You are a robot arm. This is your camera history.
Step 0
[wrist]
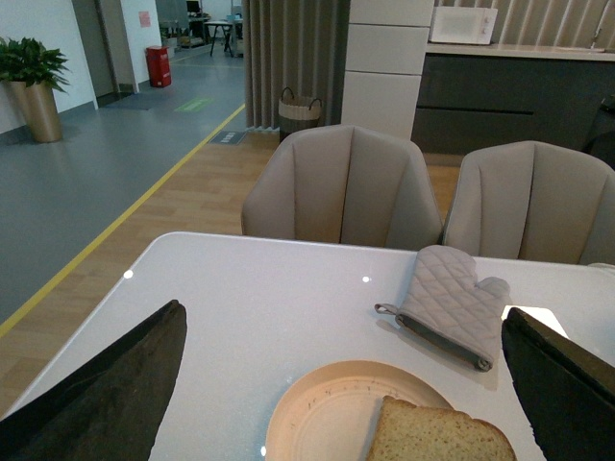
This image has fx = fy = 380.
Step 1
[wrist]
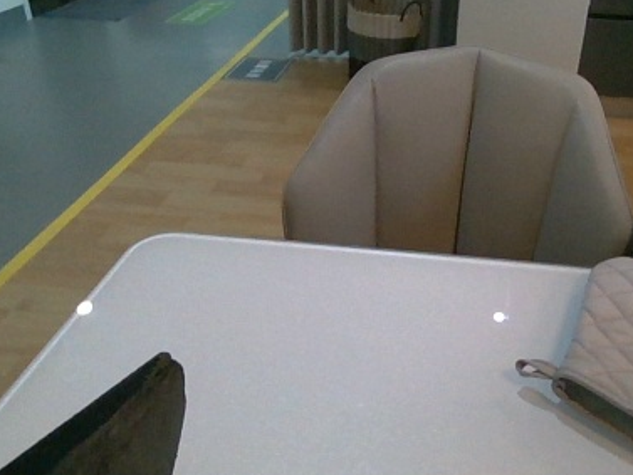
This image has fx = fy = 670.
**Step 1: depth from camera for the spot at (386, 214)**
0.908 meters

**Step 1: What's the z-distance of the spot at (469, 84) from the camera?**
0.848 meters

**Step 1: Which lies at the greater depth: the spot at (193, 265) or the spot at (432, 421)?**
The spot at (193, 265)

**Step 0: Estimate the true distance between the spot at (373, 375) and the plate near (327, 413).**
0.075 meters

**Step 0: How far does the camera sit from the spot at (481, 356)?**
0.497 meters

